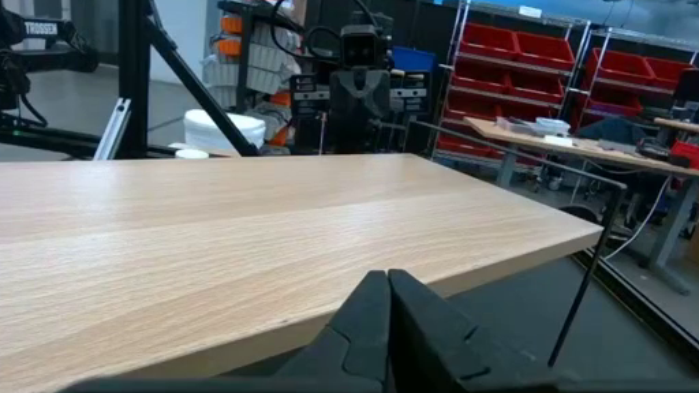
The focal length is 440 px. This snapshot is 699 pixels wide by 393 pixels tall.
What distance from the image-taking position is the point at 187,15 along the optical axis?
3.603 metres

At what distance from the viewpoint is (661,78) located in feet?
14.672

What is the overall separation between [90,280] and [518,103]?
15.202 ft

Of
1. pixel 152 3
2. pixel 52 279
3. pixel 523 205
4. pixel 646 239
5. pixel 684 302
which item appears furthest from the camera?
pixel 646 239

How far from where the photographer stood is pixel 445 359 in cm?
6.2

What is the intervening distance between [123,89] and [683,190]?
338.4cm

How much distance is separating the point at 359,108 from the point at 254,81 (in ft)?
7.740

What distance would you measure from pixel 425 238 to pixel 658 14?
219.32 inches

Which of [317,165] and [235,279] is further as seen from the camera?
[317,165]

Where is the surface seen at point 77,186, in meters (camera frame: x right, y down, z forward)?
(-0.143, -0.005, 0.228)

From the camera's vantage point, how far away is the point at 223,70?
2.705 metres

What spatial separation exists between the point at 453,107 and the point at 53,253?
4.478 metres

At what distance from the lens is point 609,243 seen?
3131 millimetres

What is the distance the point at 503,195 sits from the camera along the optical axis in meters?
0.361

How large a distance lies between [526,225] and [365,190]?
109 mm

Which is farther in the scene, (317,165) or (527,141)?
(527,141)

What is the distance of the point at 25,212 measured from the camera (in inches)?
7.38

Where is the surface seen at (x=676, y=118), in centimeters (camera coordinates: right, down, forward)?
(290.3, -69.5, 395.1)

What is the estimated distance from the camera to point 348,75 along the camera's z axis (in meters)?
0.557

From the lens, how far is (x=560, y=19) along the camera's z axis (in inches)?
173.69

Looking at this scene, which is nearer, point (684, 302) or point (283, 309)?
point (283, 309)

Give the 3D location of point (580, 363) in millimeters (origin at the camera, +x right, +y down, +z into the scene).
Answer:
(217, 157, 409)

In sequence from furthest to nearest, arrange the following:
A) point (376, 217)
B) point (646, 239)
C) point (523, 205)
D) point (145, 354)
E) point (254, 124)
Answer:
point (646, 239)
point (254, 124)
point (523, 205)
point (376, 217)
point (145, 354)
